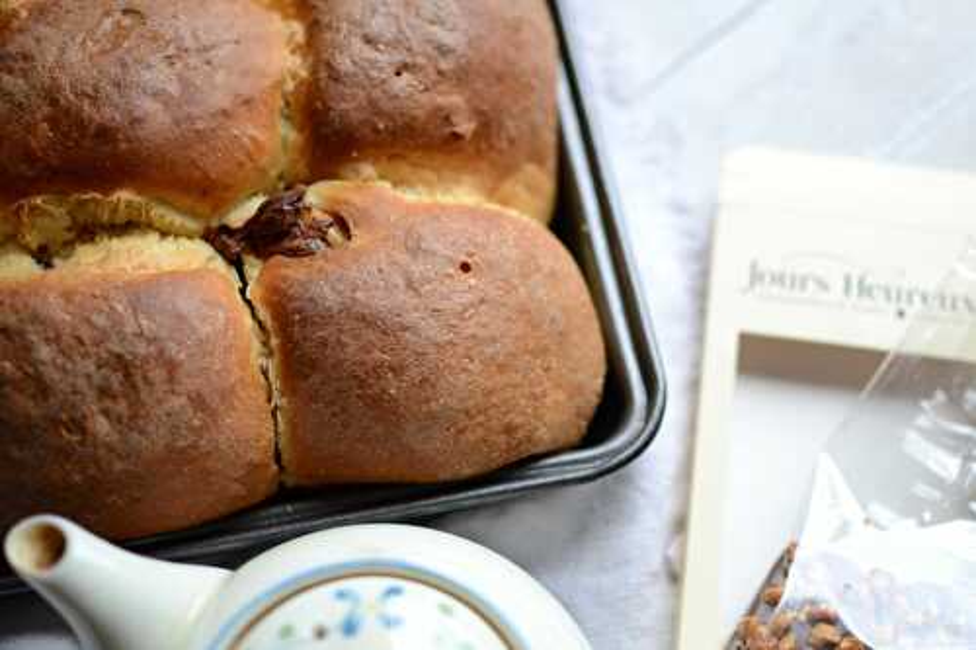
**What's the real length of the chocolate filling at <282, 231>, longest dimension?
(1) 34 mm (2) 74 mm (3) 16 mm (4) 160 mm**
1

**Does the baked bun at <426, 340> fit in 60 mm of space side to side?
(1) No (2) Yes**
1

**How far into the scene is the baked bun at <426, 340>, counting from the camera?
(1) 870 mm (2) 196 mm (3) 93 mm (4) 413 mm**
4

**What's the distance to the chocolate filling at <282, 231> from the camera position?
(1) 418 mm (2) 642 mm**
1

